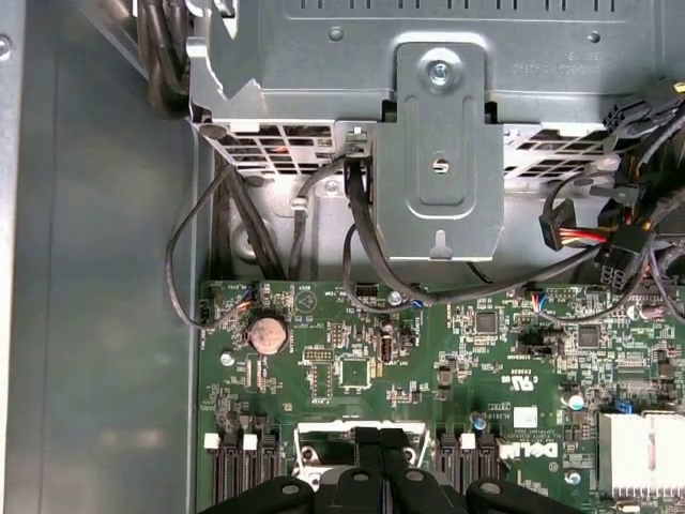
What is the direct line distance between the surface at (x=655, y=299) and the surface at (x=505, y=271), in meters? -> 0.081 m
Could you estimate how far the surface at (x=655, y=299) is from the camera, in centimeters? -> 23.4 cm
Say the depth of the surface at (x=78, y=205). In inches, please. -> 5.3 in
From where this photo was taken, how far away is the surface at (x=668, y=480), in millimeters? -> 228 mm
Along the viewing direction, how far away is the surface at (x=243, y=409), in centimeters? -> 23.8 cm
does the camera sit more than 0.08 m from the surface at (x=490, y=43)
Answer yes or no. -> yes
